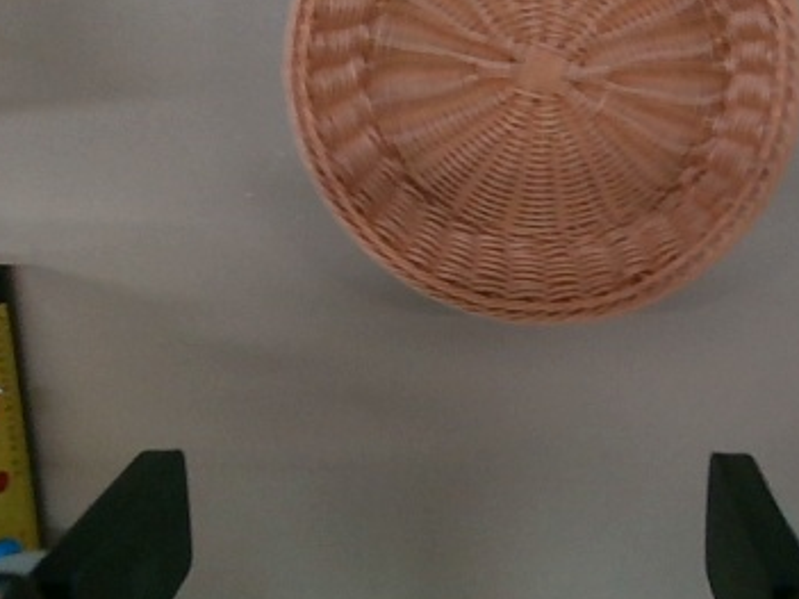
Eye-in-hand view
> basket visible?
yes
